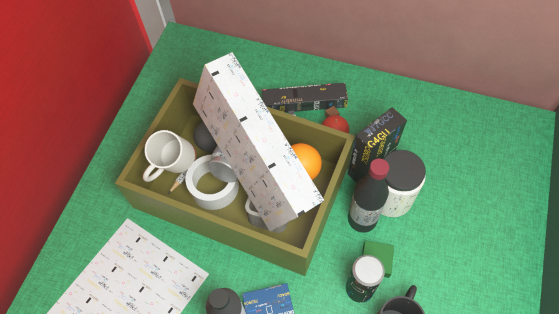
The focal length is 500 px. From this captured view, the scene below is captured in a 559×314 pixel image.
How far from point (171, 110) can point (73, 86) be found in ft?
0.85

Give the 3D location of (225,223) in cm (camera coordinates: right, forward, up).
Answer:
(-9.5, 88.9, -11.7)

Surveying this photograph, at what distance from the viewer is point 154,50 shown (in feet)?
4.04

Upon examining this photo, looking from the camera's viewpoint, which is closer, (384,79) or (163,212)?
(163,212)

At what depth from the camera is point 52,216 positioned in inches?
46.05

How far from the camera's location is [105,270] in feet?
3.21

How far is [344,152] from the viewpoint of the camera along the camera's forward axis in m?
0.95

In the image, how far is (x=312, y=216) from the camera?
101.5 centimetres

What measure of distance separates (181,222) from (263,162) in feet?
0.94

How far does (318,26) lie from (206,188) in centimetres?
46.8

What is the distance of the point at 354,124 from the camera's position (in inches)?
44.00

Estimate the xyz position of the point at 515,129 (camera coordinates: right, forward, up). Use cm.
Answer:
(51.6, 110.1, 5.9)

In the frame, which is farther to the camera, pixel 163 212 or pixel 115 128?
pixel 115 128

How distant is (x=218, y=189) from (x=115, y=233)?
22.4 cm

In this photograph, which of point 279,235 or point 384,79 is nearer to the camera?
point 279,235

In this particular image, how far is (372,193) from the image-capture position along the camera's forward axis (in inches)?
33.74

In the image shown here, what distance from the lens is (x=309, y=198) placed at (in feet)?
2.57
